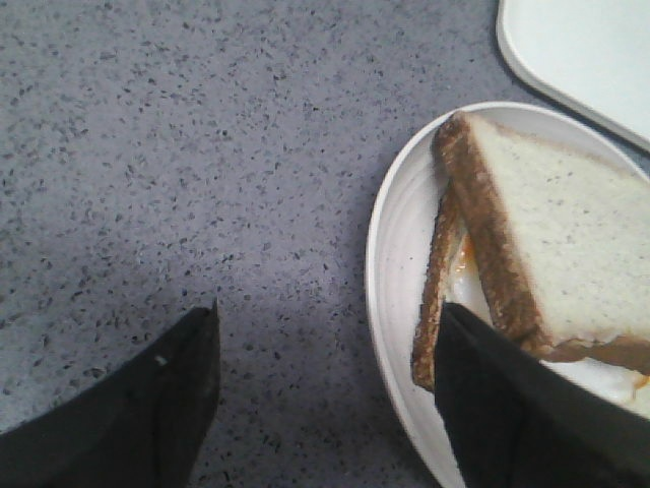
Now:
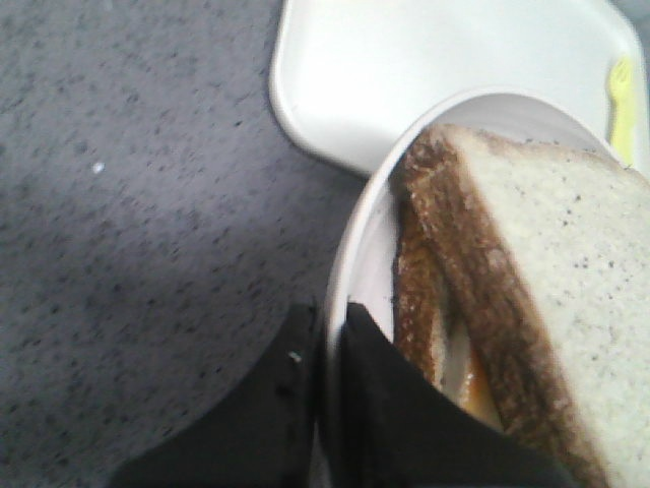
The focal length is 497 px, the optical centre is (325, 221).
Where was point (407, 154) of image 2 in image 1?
moved
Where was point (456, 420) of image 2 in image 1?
on the gripper
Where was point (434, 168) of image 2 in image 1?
moved
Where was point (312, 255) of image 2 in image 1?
hidden
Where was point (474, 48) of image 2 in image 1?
out of view
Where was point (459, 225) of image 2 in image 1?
moved
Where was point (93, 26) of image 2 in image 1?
out of view
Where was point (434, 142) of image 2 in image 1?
moved
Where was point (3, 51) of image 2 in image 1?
out of view
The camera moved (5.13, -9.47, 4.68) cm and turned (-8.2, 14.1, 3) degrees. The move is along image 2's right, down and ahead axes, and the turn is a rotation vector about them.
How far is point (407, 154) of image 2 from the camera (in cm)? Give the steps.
In image 1: it moved, so can't triangulate
Depth ≈ 14.6 cm
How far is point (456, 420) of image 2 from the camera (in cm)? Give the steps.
In image 1: it moves with the camera, so can't triangulate
Depth ≈ 6.6 cm
